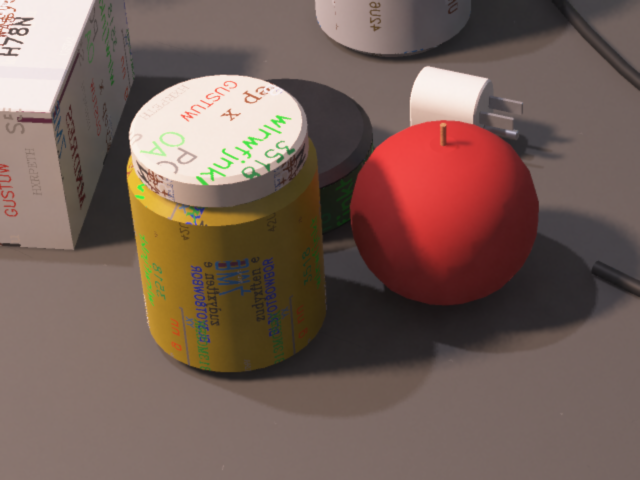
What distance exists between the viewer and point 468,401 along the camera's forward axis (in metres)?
0.833

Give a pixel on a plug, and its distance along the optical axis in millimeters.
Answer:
(461,101), 932 millimeters

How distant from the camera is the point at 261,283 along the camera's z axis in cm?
81.6

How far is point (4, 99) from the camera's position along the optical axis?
874mm

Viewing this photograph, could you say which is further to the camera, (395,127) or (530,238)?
(395,127)

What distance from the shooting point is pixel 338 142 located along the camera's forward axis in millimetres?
911

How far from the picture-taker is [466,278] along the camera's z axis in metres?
0.839

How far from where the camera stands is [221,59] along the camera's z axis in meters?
1.024

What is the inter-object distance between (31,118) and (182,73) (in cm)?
15.9

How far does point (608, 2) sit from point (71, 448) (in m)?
0.391

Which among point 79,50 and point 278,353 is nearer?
point 278,353

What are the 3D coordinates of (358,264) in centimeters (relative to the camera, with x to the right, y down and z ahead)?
(1.7, 1.1, 90.1)

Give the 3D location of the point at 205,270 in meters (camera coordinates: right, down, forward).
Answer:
(-0.045, 0.012, 0.809)

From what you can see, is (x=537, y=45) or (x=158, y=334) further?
(x=537, y=45)

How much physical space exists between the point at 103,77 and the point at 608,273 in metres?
0.254

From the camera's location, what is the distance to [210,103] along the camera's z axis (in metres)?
0.820

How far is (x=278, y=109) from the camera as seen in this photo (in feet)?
2.672

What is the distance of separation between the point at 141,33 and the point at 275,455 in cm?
30.8
